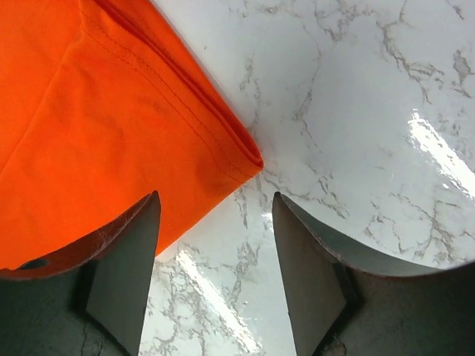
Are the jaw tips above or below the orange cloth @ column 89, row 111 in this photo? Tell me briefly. In the photo, the jaw tips are below the orange cloth @ column 89, row 111.
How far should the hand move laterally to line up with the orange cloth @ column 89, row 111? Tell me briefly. Looks like 8.3 centimetres to the left.
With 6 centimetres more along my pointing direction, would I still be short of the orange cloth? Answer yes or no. Yes.
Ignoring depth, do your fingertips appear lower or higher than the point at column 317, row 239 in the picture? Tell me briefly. The fingertips are higher in the picture.
